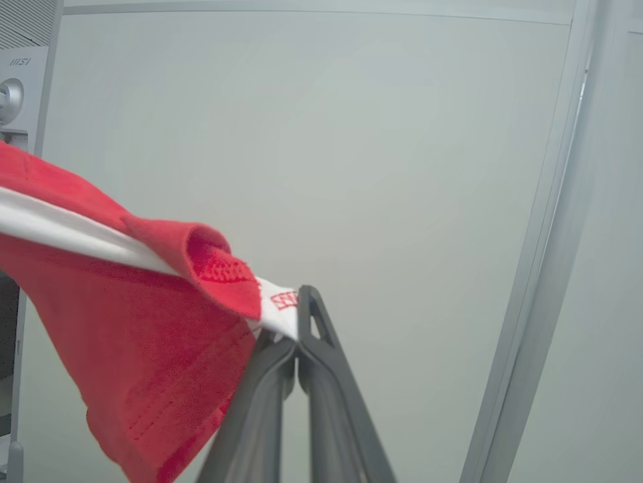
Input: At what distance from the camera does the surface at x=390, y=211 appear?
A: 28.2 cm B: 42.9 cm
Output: B: 42.9 cm
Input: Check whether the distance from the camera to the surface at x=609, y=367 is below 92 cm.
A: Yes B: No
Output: A: Yes
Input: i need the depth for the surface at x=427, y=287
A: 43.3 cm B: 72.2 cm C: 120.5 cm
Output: A: 43.3 cm
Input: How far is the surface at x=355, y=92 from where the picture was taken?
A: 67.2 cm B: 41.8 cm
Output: B: 41.8 cm
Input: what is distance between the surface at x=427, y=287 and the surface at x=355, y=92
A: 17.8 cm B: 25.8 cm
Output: B: 25.8 cm
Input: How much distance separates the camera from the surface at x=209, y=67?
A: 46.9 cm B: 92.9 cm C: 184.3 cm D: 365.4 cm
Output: A: 46.9 cm
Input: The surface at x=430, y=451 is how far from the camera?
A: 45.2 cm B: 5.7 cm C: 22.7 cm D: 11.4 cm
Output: A: 45.2 cm
